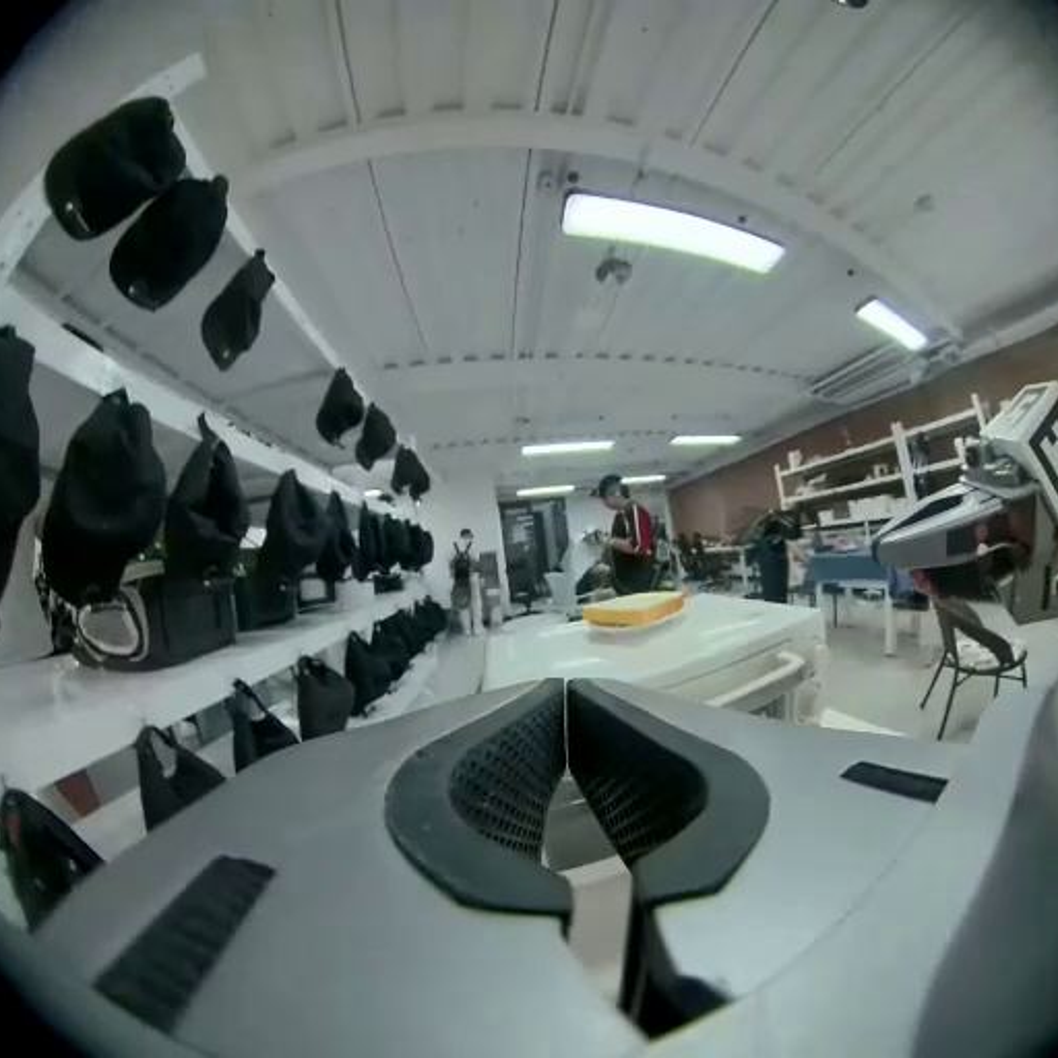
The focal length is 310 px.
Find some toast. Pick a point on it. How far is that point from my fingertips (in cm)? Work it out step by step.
Where the fingertips would meet: at (579, 669), depth ≈ 11.0 cm
Toast: at (633, 610), depth ≈ 39.4 cm
Forward = object depth - fingertip depth = 39.4 - 11.0 = 28.4 cm
Right of the fingertips ≈ 8.9 cm
Down from the fingertips ≈ 5.8 cm
Straight-line distance = √(forward² + right² + down²) = √(28.4² + 8.9² + 5.8²) = 30.3 cm
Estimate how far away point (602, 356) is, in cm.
294.3
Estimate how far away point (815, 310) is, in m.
2.07
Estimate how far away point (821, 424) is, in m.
3.91
